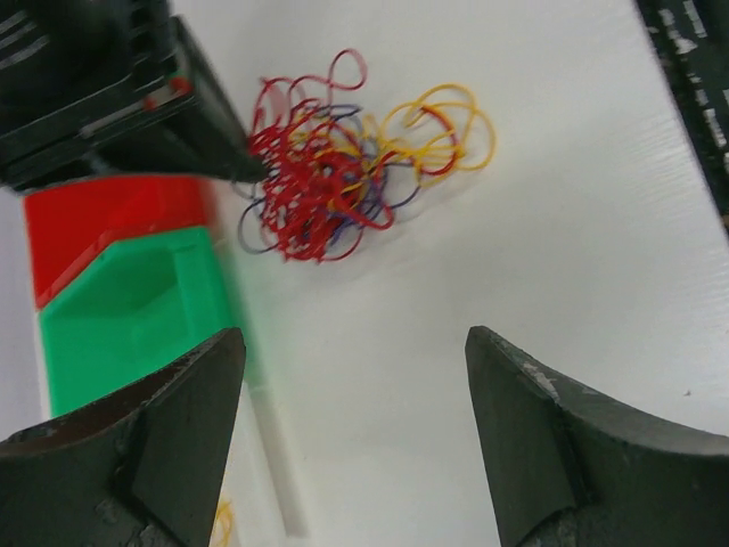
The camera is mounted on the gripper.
| fingertip-to-green bin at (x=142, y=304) lateral offset (meters; use signs: + is right) | -0.199 |
| TCP to the green bin along tool axis (meters) | 0.188 |
